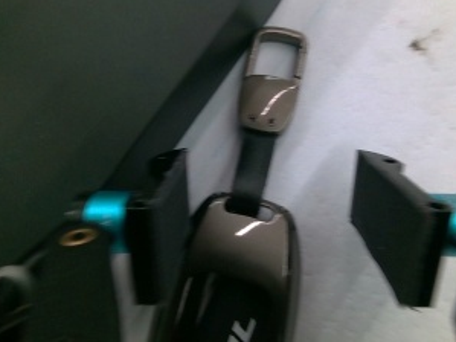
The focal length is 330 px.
> depth of the metal clip
(Unit: inches) No need to be exact.
Looks like 5 inches.
